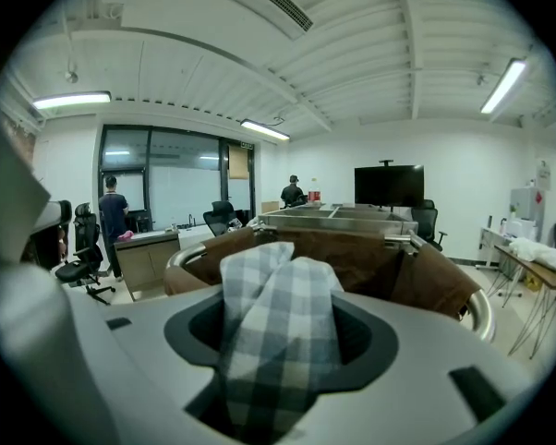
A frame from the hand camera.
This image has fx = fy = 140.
Operator: From where this photo was taken, how far away is point (371, 263) in metres?
Robot: 0.28 m
Operator: Range to point (332, 120) in metres?
Robot: 2.64 m
Operator: What is the direct line distance between point (162, 217) and point (206, 125) in metres?
Robot: 2.19 m
Operator: Could you estimate how far point (162, 217) is from the camera in metres?
Robot: 2.39 m
